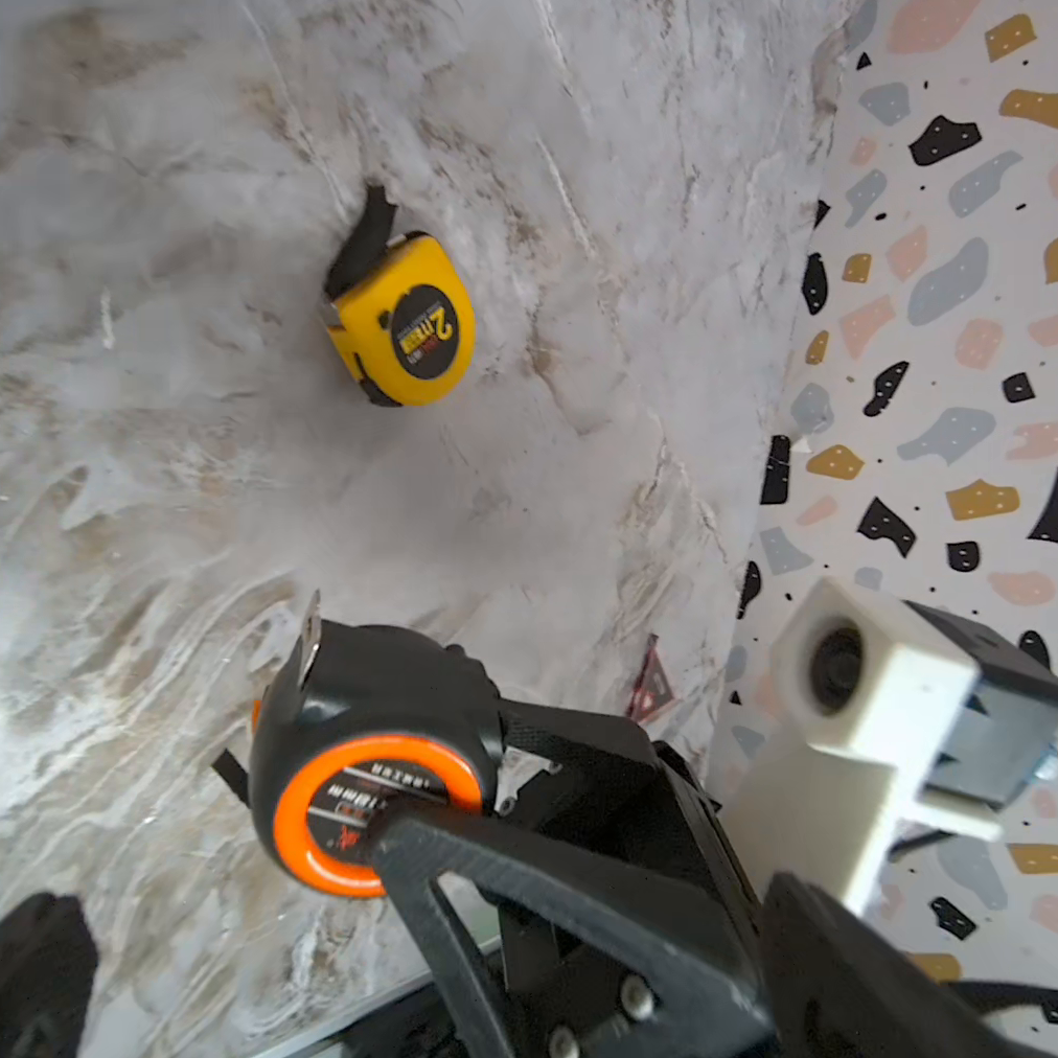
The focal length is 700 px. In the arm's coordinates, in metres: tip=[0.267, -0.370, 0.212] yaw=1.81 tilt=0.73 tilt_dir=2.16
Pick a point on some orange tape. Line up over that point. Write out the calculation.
Orange tape: pixel (363, 731)
Where the gripper would land: (56, 574)
Gap right in the image ≈ 0.019 m
Gap up in the image ≈ 0.003 m
Image right, in the arm's axes = (cos(yaw), sin(yaw)) = (cos(1.81), sin(1.81)) = (-0.237, 0.972)
Image up, in the arm's axes = (-sin(yaw), cos(yaw)) = (-0.972, -0.237)
Move = gap right * image right + gap up * image up = 0.019 * (-0.237, 0.972) + 0.003 * (-0.972, -0.237) = (-0.007, 0.018) m
Target = tip + move = (0.267, -0.370) + (-0.007, 0.018) = (0.260, -0.352) m
Length of the move = sqrt((-0.007)^2 + 0.018^2) = 0.019 m
Lined up before the move (within 0.02 m)? 0.019 < 0.02, so yes
